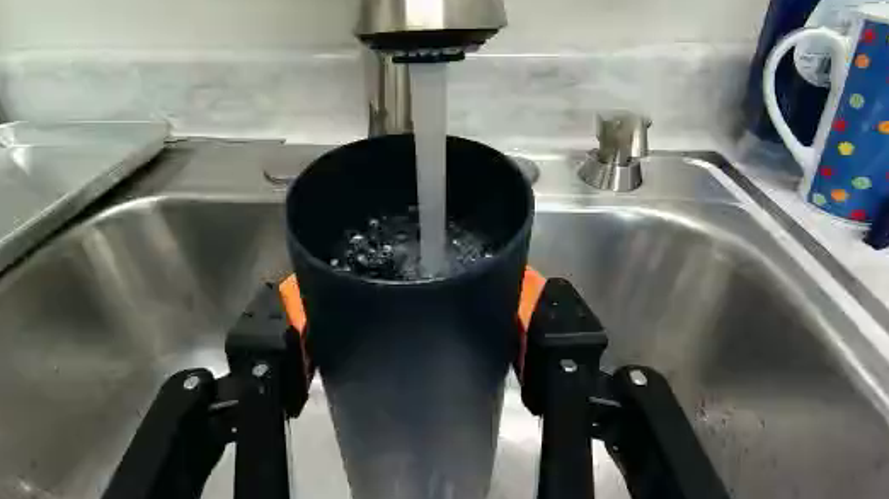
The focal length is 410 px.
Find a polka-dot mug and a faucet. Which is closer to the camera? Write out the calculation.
Polka-dot mug: pixel (869, 162), depth ≈ 27.6 cm
Faucet: pixel (431, 5), depth ≈ 11.6 cm
Depths: 11.6 < 27.6
Closer to the camera: faucet
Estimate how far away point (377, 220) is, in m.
0.17
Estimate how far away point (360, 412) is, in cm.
12.6
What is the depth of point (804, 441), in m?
0.23
